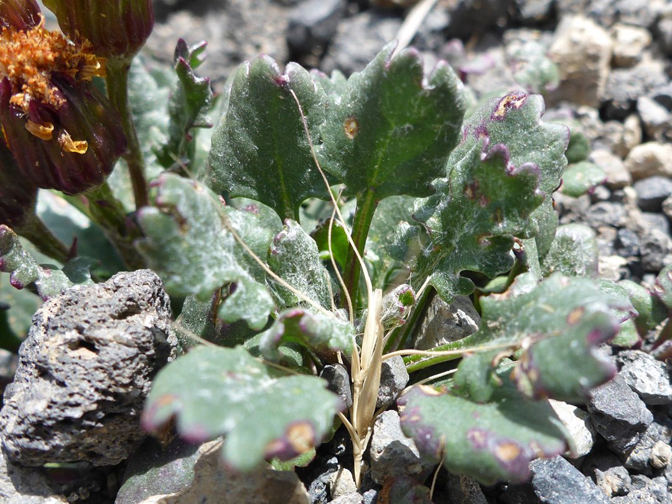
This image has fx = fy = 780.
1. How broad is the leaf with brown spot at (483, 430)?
Roughly 1.3 cm
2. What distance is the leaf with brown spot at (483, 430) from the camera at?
Roughly 9.0 cm
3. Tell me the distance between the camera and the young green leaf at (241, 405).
Roughly 8.5 cm
